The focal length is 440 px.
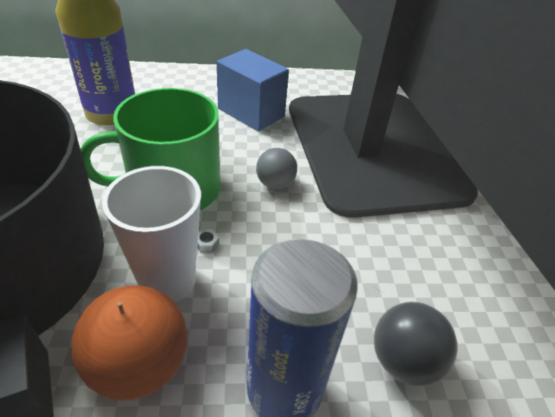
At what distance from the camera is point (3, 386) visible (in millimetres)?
248

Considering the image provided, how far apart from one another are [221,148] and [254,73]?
0.09 meters

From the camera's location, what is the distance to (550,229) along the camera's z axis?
0.868 ft

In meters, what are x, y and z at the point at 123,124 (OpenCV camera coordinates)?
(-0.143, -0.078, 0.407)

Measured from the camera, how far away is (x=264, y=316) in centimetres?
20.9

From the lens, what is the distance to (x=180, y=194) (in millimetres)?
331

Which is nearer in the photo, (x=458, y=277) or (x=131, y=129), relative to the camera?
(x=458, y=277)

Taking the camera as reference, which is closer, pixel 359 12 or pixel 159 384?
pixel 159 384

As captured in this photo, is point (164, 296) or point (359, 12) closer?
point (164, 296)

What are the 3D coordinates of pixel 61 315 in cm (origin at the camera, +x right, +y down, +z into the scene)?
(-16.5, 8.2, 33.5)

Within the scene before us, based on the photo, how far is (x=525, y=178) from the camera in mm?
281

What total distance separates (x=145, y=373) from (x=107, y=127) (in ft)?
1.12

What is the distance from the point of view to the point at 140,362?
260mm

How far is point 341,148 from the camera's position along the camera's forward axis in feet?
1.65

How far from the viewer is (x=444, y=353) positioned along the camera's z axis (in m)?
0.28

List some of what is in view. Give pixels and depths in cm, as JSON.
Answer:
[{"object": "monitor", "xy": [463, 97], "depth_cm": 33.7}, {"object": "cup", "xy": [154, 207], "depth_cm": 34.2}, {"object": "nut", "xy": [207, 245], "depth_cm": 38.5}, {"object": "ball", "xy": [415, 343], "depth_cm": 28.4}]

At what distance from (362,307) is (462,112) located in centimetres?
17.4

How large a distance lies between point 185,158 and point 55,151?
0.395 feet
